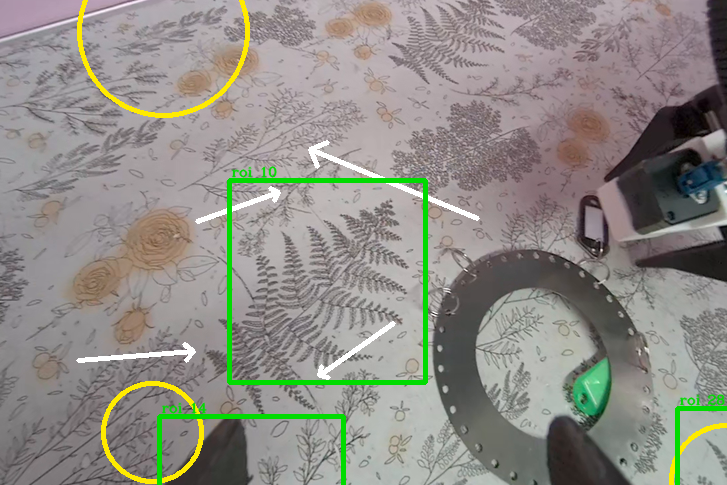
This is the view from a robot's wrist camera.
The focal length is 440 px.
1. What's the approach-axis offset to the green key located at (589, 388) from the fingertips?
Approximately 0.13m.
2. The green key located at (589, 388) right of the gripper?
yep
